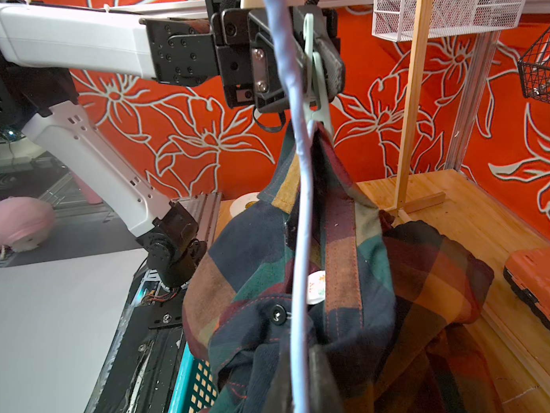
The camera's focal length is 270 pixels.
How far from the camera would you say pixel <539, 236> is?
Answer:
about 0.526 m
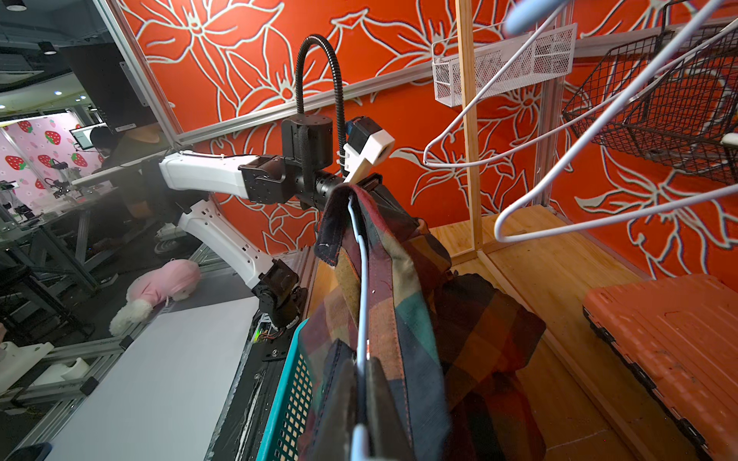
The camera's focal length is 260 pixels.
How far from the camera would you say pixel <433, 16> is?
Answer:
about 0.619 m
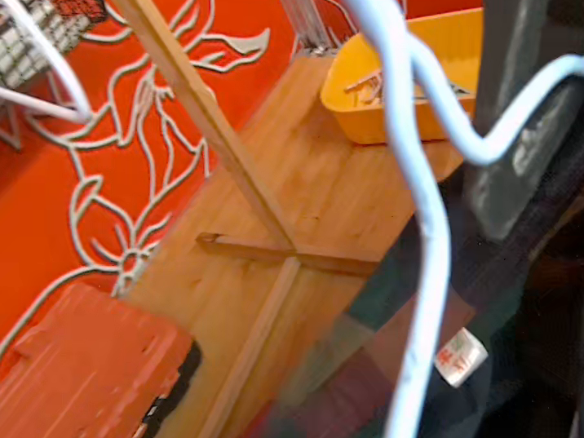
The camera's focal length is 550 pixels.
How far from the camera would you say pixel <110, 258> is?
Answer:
about 0.714 m
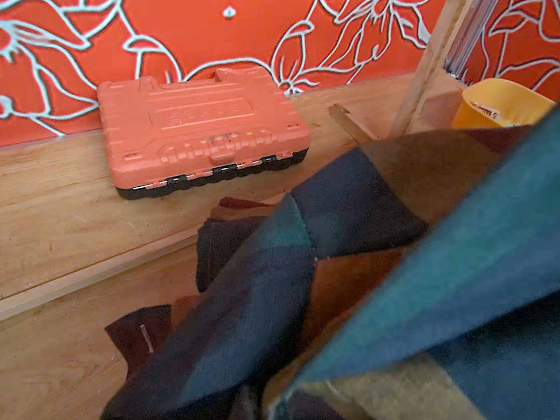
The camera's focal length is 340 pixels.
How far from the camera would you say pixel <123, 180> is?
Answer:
about 0.387 m
